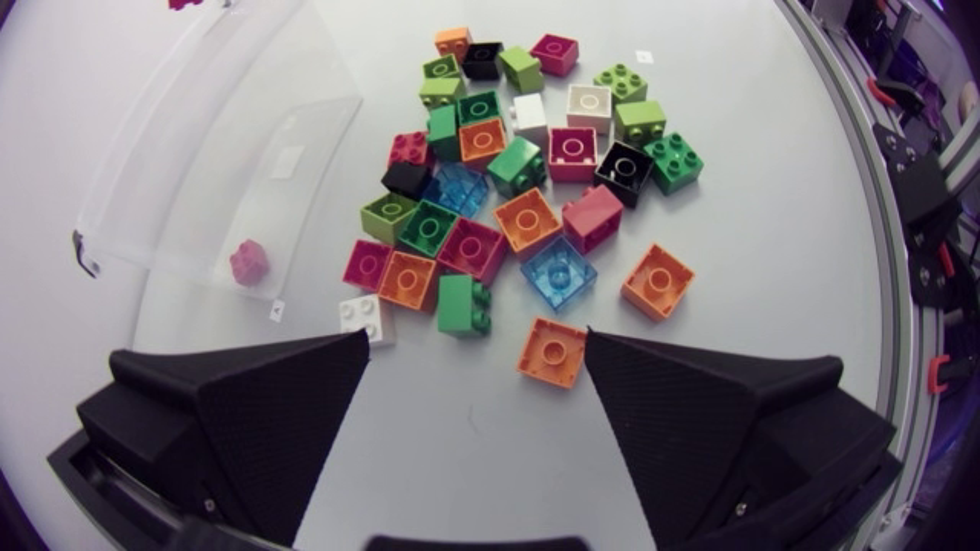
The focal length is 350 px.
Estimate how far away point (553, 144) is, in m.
0.223
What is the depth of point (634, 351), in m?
0.078
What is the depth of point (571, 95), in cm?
23.0
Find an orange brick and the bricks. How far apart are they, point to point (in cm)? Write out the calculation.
Orange brick: at (552, 351), depth ≈ 18.2 cm
Bricks: at (521, 169), depth ≈ 20.7 cm
Offset across the image ≈ 10.6 cm
Depth offset = 20.7 - 18.2 = 2.5 cm
Total distance = √(offset across the image² + depth offset²) = √(10.6² + 2.5²) = 10.9 cm
